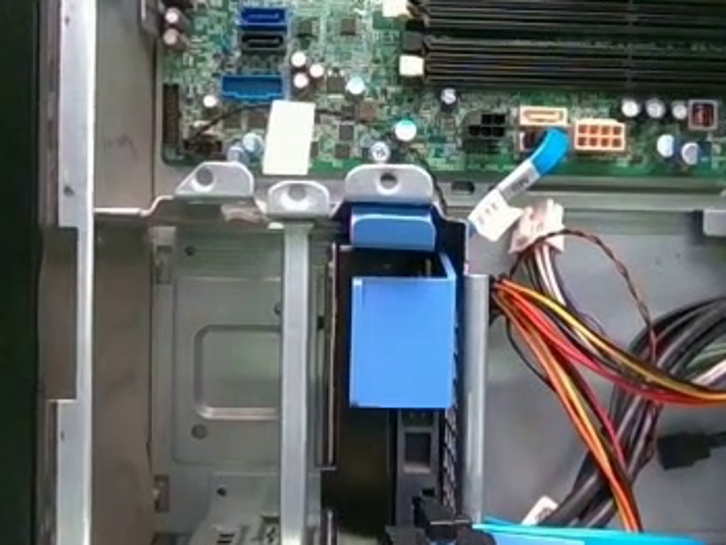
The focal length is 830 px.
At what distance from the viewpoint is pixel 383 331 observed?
0.17m

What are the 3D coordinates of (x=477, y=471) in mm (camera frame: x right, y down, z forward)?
(25, 43, 177)

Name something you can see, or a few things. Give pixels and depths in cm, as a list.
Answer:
- disk (402, 335): 16.5 cm

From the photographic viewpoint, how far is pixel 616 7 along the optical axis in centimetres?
30.0

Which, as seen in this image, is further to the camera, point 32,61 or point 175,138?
point 175,138

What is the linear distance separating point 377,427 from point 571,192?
17.7 centimetres

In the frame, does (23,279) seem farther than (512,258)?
No

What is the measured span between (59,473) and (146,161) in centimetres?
15.8

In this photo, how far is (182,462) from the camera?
322 millimetres

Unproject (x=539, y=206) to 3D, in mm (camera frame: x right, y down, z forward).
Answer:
(67, -25, 312)

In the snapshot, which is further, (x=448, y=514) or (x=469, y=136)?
(x=469, y=136)

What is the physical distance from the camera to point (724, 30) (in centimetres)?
29.9

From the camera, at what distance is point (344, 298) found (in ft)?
0.55

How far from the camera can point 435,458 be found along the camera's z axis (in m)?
0.17

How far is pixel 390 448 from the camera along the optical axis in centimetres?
17.1

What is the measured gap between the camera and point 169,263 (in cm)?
32.0

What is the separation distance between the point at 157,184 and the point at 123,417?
0.285ft

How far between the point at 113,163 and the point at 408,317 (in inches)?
5.05
